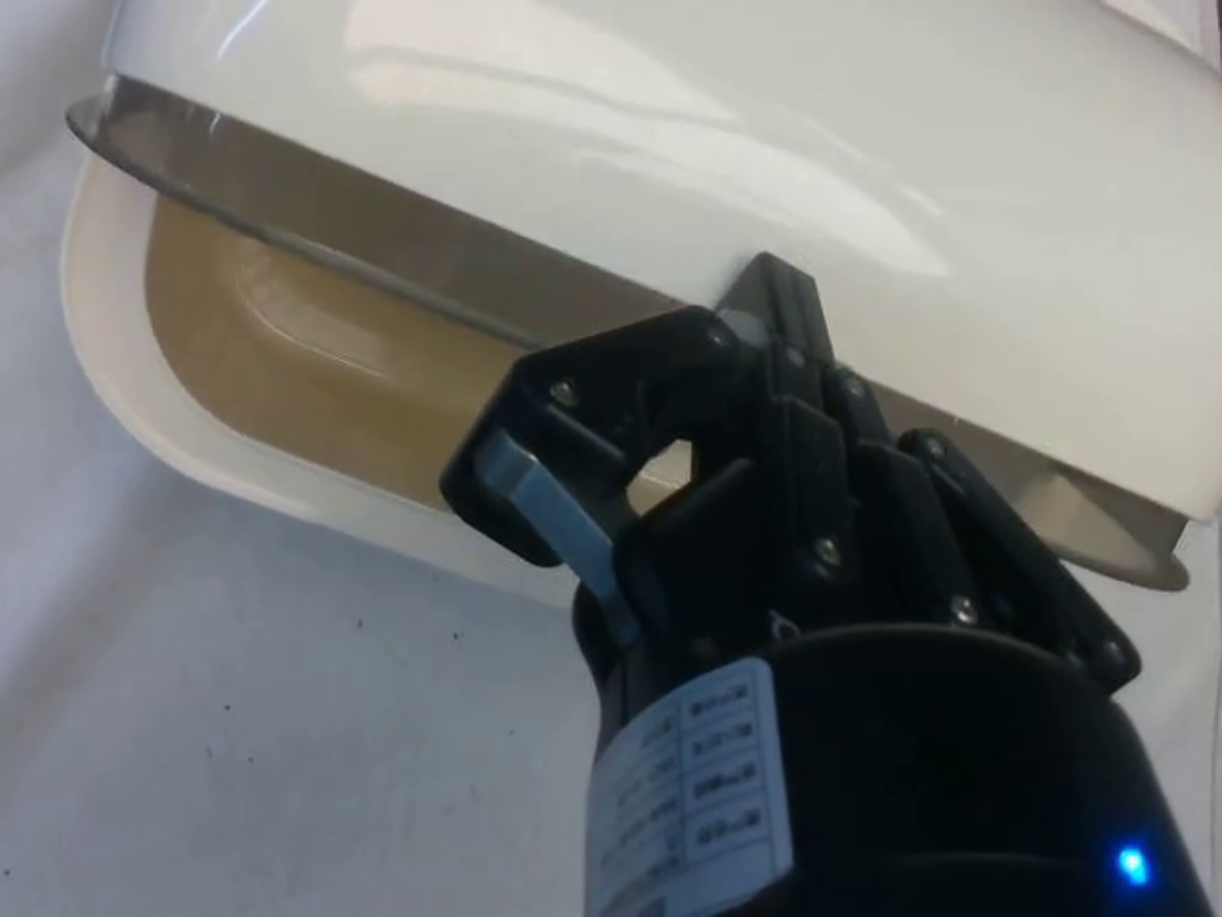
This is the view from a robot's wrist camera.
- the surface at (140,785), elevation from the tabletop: 0.000 metres.
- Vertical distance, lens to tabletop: 0.504 metres.
